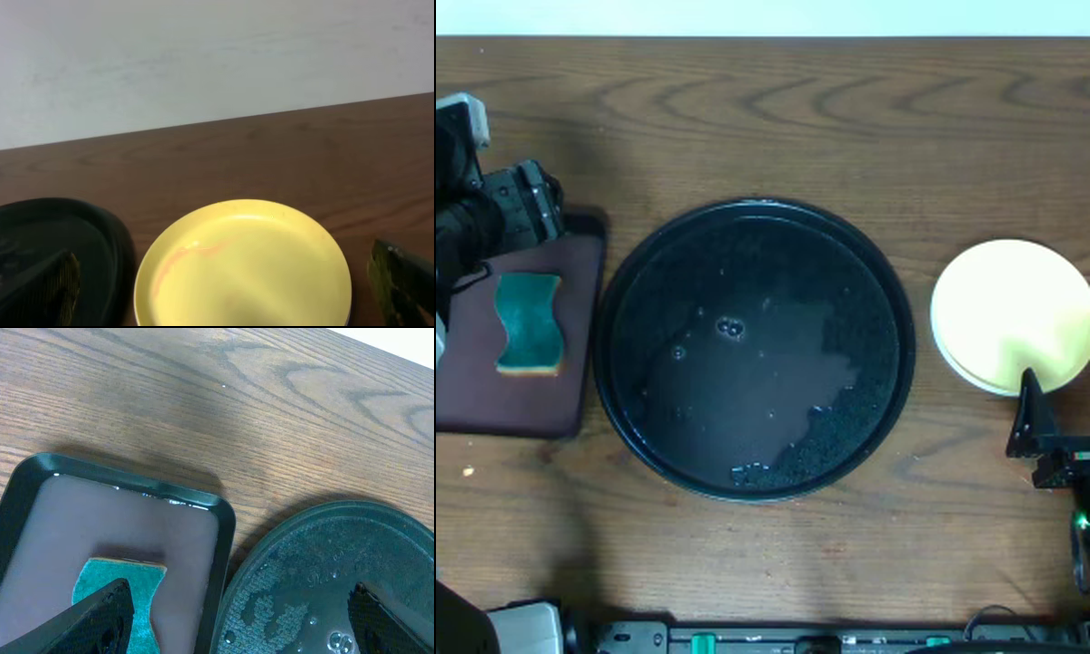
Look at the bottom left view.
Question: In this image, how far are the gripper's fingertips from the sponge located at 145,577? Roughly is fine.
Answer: around 18cm

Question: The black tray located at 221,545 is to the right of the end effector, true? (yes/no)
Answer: no

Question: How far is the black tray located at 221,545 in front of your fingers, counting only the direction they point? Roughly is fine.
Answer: around 17cm

